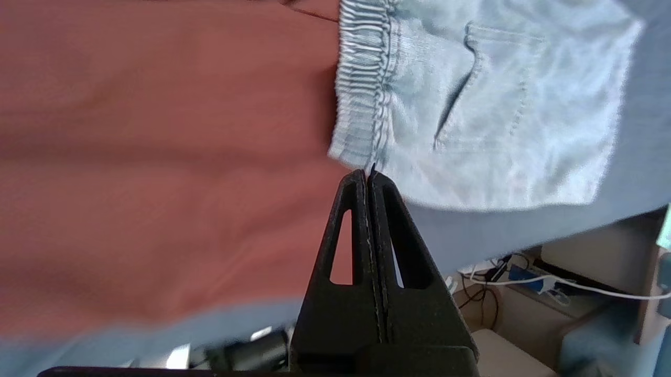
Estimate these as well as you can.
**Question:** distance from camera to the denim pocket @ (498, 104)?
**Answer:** 37.9 centimetres.

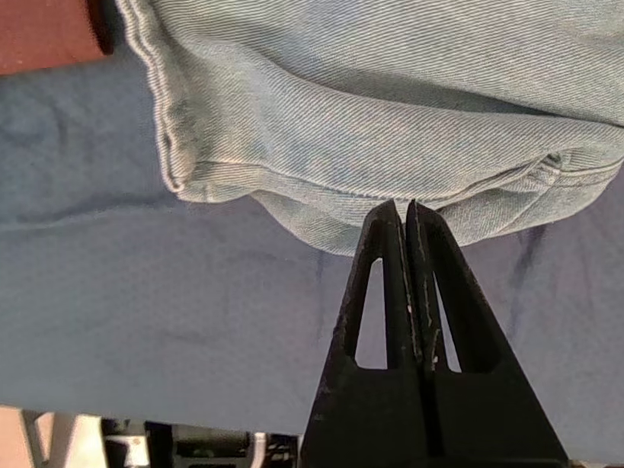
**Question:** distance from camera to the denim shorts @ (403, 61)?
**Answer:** 19.1 centimetres.

